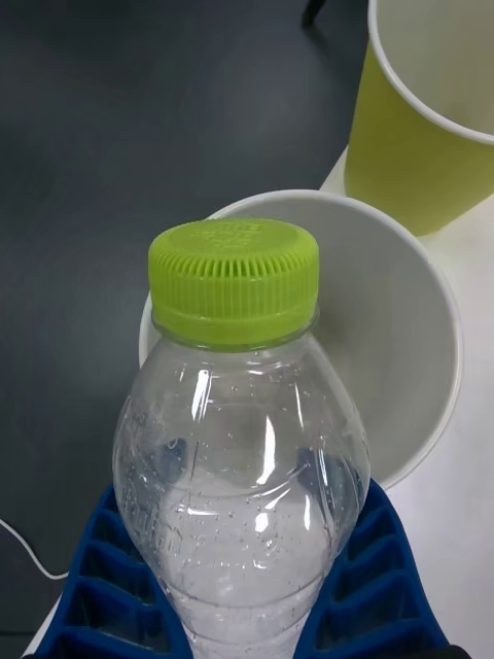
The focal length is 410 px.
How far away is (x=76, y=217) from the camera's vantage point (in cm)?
134.9

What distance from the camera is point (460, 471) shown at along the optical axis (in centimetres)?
45.8

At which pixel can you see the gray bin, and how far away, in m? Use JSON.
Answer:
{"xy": [413, 339], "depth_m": 0.305}

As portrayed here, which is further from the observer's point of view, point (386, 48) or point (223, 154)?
point (223, 154)

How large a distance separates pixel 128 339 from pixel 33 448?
0.445m

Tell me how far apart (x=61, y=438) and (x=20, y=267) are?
581 millimetres

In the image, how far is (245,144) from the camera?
1347 mm

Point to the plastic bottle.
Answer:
[243,432]

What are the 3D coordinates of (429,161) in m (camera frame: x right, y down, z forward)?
(0.151, -0.140, 0.330)

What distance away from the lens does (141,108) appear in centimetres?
139.4

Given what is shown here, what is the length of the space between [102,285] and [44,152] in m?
0.534

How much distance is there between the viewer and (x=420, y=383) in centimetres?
28.7

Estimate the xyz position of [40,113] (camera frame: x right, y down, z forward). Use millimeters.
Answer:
(-725, -772, 1419)

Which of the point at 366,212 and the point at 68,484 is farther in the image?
the point at 68,484

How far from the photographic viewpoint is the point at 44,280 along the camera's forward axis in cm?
132.6

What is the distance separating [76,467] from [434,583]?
1.082 meters

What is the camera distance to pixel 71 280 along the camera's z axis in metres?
1.318

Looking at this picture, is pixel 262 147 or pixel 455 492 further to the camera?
pixel 262 147

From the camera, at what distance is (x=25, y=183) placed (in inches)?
54.30
